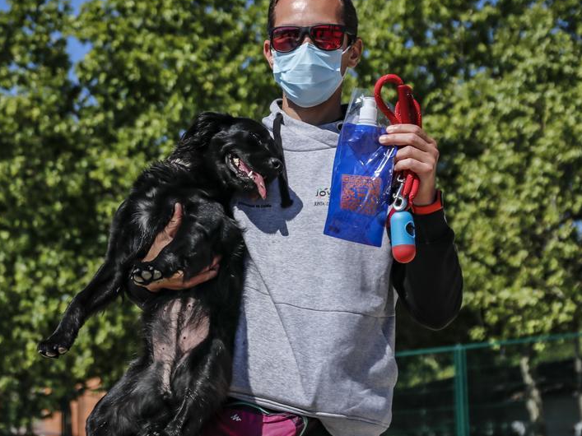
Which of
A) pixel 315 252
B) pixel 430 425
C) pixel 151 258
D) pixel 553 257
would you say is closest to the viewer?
pixel 315 252

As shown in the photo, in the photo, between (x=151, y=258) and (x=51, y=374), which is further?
(x=51, y=374)

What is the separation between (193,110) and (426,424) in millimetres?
7577

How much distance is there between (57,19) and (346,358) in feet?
68.2

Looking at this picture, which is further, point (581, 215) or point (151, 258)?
point (581, 215)

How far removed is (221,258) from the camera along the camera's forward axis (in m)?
2.78

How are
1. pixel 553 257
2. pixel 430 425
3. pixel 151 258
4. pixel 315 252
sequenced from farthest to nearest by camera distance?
1. pixel 553 257
2. pixel 430 425
3. pixel 151 258
4. pixel 315 252

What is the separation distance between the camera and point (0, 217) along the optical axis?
2046cm

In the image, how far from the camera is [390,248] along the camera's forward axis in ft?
8.32

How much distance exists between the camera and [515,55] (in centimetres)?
2108

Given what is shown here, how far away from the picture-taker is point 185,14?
20.4 meters

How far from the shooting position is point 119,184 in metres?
19.9

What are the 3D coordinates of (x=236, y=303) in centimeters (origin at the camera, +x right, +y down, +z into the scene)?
(-14, 22, 270)

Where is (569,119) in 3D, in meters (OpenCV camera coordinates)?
(4.73, -1.67, 18.46)

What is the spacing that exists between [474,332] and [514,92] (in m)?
4.45

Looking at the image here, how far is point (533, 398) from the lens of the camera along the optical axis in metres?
14.2

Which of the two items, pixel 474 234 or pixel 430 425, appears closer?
pixel 430 425

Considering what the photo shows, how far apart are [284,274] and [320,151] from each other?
1.17 feet

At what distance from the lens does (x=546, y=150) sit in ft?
61.8

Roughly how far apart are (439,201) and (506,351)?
12.6 meters

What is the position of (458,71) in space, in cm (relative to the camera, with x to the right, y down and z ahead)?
(343, -300, 2219)

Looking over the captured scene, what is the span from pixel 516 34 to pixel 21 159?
1008cm

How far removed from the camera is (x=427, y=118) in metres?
20.8
